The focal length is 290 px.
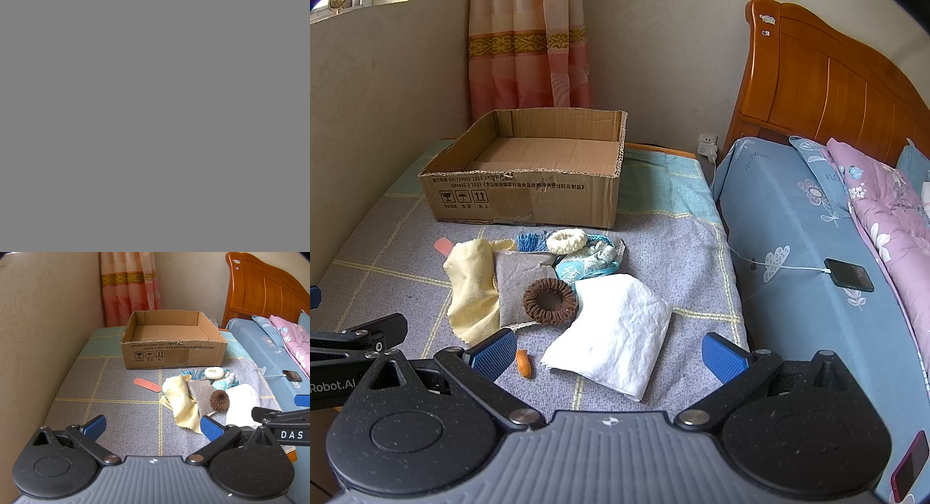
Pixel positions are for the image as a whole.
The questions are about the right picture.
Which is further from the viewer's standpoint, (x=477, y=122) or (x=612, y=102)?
(x=612, y=102)

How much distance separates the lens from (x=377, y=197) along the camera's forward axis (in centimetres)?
38.9

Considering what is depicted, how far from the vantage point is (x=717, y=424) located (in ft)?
0.171

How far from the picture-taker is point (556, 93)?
27.75 inches

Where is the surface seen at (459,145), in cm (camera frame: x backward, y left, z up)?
(-37.1, 23.3, 18.6)

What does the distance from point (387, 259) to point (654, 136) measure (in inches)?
45.29

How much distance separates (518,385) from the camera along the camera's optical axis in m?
0.221

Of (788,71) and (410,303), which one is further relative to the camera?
(788,71)

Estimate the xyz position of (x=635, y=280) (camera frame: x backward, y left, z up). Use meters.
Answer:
(-0.253, -0.022, -0.012)

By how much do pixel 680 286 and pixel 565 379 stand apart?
5.97 inches

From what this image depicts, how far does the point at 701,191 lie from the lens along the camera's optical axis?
0.438 m

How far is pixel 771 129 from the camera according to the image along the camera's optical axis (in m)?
0.904

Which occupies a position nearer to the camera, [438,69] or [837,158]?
[438,69]

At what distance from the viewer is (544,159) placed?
0.436 m

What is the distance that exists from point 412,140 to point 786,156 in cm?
115.7

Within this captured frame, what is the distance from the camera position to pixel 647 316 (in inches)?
9.65

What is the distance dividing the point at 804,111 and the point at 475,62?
1.168 meters
